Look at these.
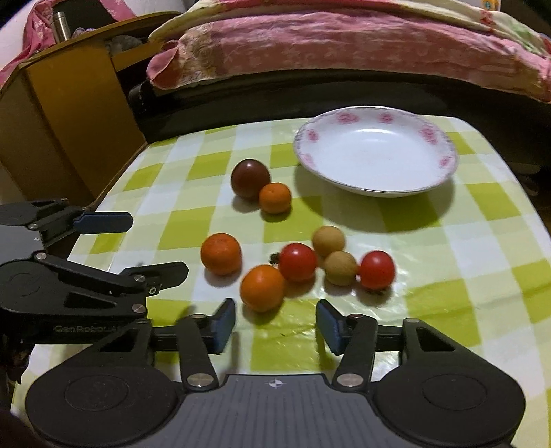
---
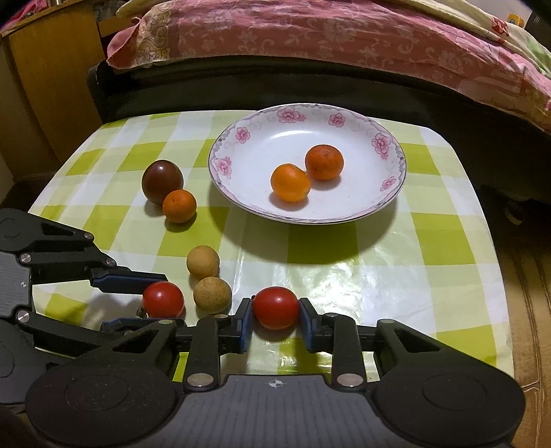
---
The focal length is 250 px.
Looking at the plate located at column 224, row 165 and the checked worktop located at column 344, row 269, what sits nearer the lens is the checked worktop.
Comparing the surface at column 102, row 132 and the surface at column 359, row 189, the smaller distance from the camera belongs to the surface at column 359, row 189.
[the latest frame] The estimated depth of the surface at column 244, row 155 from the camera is 25.2 centimetres.
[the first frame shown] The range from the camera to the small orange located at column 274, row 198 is 23.3 centimetres.
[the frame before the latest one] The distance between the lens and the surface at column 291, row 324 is 17.4 centimetres.
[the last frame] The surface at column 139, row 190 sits 24.8 centimetres from the camera.
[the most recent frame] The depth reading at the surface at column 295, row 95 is 30.9 centimetres.
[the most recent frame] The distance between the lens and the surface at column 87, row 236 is 14.2 centimetres.
